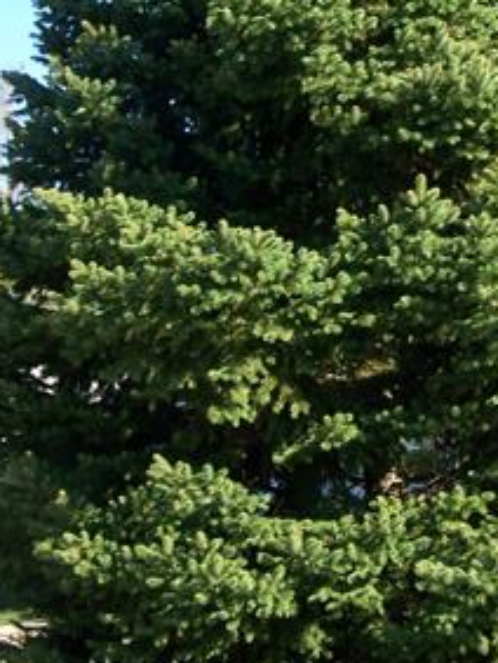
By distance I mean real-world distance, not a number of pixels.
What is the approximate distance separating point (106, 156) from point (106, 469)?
75.2 inches

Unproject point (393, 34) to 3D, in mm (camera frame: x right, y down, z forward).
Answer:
(878, -1804, 9019)

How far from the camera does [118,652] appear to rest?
337 inches

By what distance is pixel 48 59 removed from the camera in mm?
9964

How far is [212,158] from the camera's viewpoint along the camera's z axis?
30.9 ft

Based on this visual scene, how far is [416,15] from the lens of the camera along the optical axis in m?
8.92

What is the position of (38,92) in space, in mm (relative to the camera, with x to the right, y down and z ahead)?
(-1390, -1573, 9886)

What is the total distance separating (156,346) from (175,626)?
60.0 inches

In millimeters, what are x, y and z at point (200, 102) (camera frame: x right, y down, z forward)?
(-309, -1462, 9550)

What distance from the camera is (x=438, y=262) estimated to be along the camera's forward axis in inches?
329

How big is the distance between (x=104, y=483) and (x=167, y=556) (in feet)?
3.60

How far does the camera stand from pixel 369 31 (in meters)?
8.94

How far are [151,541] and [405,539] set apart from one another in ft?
4.55

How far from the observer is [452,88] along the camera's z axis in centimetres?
852

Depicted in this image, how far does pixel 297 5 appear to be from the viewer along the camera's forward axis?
28.2ft

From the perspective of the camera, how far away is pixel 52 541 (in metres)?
8.50

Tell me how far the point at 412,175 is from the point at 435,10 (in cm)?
102

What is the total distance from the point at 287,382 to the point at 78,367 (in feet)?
4.82
